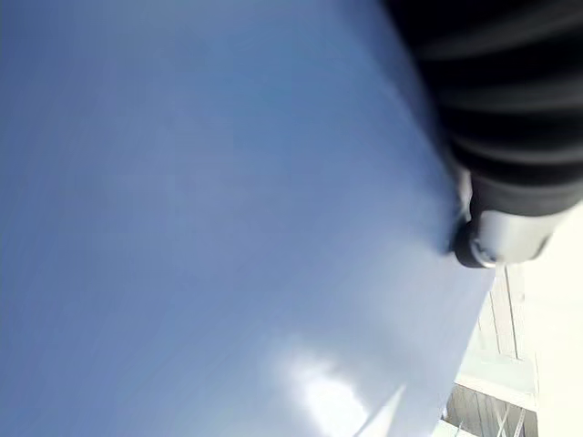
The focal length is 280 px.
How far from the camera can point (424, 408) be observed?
10.1 cm

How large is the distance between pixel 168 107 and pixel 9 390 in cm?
3.5

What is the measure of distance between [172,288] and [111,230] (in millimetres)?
10

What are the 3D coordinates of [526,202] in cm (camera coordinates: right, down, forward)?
(5.4, -0.8, 6.8)

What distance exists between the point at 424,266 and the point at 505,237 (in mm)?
22

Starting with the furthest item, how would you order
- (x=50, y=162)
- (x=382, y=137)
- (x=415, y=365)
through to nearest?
(x=415, y=365)
(x=382, y=137)
(x=50, y=162)

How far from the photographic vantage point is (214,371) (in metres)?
0.044

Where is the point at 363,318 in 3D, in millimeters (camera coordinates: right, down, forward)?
(15, 19, 66)

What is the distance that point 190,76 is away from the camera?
0.114ft

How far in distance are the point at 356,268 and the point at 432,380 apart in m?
0.068

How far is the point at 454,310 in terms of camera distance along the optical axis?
0.100 m

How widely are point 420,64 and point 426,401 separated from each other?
10.4 centimetres

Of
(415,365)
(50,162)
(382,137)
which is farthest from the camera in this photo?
(415,365)

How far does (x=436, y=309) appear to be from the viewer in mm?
91

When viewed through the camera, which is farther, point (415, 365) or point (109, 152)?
point (415, 365)

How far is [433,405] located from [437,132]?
9.5 cm

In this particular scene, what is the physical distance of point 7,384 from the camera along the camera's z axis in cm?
2.9

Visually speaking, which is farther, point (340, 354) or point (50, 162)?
point (340, 354)

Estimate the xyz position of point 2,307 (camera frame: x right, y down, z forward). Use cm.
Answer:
(-2.9, 0.7, 2.8)

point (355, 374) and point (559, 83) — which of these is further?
point (355, 374)

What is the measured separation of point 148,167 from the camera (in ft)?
0.111

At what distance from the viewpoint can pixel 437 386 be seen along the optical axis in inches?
4.10

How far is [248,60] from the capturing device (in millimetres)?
38
